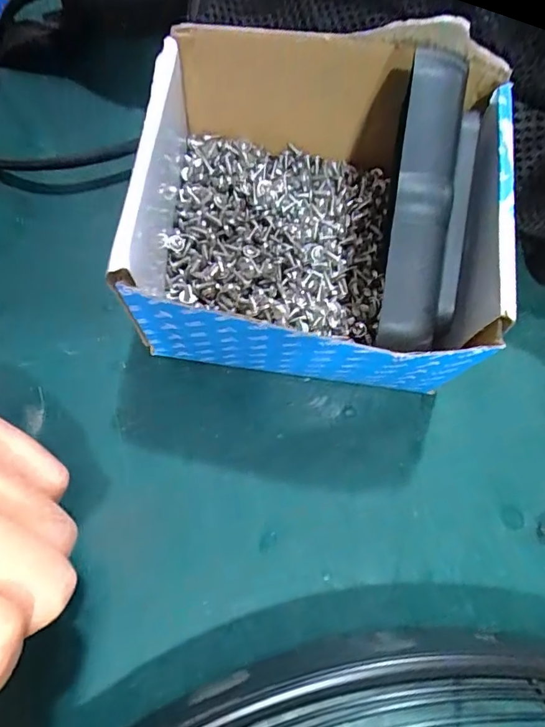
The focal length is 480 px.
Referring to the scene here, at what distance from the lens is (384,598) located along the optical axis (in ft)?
0.633

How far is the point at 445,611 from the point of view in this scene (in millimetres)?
194

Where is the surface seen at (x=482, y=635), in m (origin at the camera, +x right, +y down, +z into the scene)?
(0.083, 0.107, 0.191)

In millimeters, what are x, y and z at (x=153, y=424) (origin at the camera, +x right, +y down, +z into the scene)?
(-52, 26, 211)

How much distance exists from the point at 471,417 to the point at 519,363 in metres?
0.036

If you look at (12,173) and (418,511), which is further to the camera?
(12,173)

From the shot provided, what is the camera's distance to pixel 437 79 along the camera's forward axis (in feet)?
0.550

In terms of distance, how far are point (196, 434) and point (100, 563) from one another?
0.210 feet

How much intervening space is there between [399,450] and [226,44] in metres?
0.183

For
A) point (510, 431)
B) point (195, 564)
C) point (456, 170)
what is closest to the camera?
point (456, 170)

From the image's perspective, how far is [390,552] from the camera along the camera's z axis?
0.199 m

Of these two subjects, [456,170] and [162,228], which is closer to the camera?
[456,170]

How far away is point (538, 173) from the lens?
20.3 centimetres

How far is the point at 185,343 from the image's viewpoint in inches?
7.54

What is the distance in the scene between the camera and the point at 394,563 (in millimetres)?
198

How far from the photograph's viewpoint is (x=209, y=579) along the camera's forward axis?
19.6 cm

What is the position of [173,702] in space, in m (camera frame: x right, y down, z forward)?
(-0.037, 0.126, 0.180)

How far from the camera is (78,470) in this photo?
20.3cm

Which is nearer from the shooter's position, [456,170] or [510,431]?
[456,170]

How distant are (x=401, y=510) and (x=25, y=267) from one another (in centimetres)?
20.9

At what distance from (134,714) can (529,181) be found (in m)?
0.262

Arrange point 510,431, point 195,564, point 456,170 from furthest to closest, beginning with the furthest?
1. point 510,431
2. point 195,564
3. point 456,170

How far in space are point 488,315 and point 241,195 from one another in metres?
0.120
